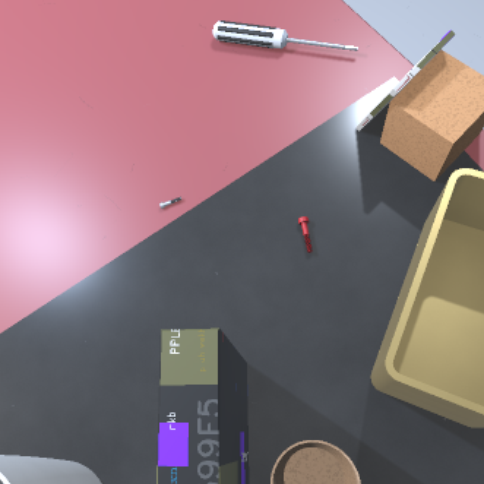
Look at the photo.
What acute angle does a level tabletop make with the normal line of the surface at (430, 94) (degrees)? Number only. 90
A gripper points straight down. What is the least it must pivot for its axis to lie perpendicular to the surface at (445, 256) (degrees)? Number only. 0
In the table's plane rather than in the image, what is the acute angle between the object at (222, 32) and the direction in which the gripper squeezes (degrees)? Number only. 17
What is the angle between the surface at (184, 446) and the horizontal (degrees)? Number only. 0
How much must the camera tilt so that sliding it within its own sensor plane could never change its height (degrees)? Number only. 21
